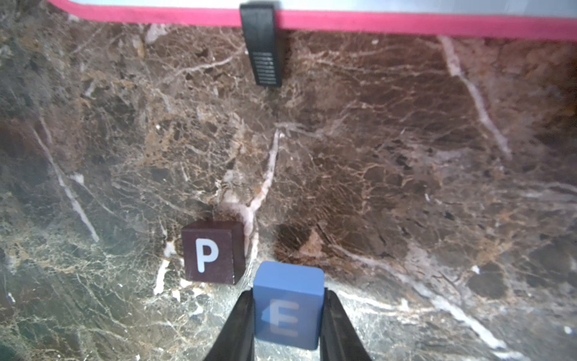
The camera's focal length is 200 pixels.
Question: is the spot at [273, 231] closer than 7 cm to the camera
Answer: No

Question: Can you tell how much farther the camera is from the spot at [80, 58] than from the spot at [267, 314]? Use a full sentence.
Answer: Relative to the spot at [267, 314], the spot at [80, 58] is further back by 4.6 cm.

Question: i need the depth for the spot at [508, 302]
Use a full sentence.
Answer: Relative to the camera, the spot at [508, 302] sits at a depth of 9.8 cm.

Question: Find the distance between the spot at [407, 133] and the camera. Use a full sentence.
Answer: The spot at [407, 133] is at a depth of 9.8 cm.

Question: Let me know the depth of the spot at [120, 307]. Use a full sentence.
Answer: In this image, the depth of the spot at [120, 307] is roughly 14.6 cm.

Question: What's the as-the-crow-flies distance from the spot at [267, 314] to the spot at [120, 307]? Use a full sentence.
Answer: Taking depth into account, the spot at [267, 314] and the spot at [120, 307] are 13.1 cm apart.

